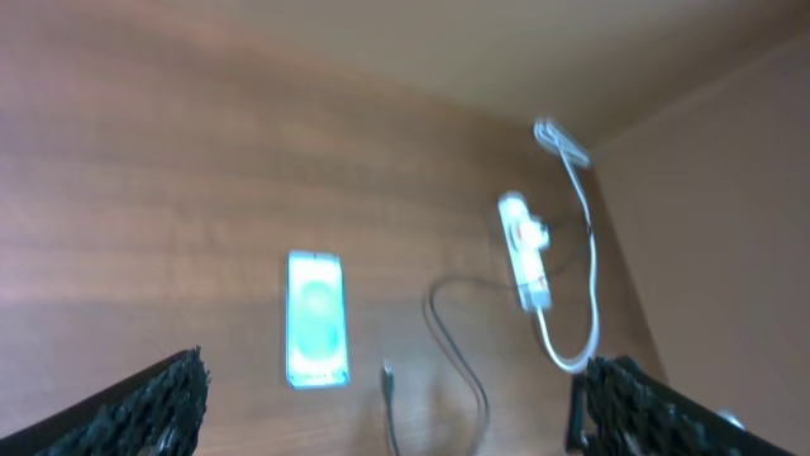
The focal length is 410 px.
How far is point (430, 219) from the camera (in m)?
0.648
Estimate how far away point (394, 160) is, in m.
0.651
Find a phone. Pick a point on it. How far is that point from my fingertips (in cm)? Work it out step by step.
Where the fingertips would meet: at (401, 374), depth ≈ 9.5 cm
Phone: at (317, 295), depth ≈ 48.8 cm
Ahead = object depth - fingertip depth = 48.8 - 9.5 = 39.3 cm
Right of the fingertips ≈ -10.4 cm
Down from the fingertips ≈ 4.5 cm
Straight-line distance = √(ahead² + right² + down²) = √(39.3² + (-10.4)² + 4.5²) = 40.9 cm
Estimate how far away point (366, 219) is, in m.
0.575
